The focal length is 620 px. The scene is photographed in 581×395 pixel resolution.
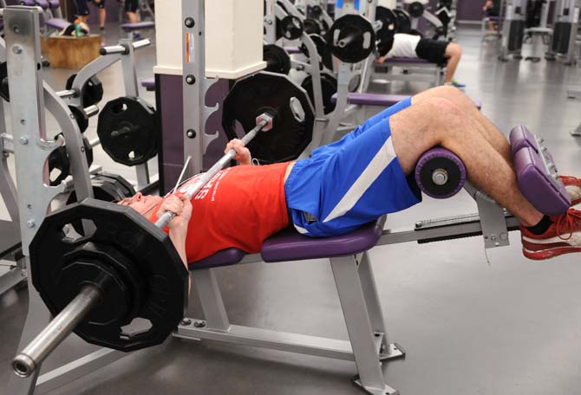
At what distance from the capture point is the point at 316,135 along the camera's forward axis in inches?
159

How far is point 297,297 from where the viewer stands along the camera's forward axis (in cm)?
216

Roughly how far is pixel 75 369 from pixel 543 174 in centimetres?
127

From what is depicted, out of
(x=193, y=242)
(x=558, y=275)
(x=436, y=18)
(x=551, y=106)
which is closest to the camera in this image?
(x=193, y=242)

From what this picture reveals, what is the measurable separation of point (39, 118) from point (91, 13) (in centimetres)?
1074

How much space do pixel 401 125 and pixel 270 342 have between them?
0.71 metres

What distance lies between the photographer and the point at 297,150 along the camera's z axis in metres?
2.40

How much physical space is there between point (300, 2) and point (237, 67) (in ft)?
10.7

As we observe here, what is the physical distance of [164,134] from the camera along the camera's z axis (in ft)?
9.09

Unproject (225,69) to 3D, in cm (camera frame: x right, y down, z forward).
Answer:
(-28, -55, 266)

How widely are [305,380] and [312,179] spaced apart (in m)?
0.56

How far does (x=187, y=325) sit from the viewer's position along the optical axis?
189 centimetres

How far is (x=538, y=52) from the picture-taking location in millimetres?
9031

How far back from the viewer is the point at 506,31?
8188 millimetres

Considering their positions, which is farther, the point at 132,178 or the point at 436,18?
the point at 436,18

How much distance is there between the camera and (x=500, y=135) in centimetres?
174

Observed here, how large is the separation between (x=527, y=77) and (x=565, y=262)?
4.92 m

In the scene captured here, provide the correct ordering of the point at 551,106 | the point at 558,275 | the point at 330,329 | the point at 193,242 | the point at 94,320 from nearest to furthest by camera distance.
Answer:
the point at 94,320
the point at 193,242
the point at 330,329
the point at 558,275
the point at 551,106

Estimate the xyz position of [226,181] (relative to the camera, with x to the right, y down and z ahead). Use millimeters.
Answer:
(-179, -45, 1737)

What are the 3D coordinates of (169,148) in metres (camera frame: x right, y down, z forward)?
(-0.55, -0.22, 2.80)

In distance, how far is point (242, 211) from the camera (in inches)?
66.1
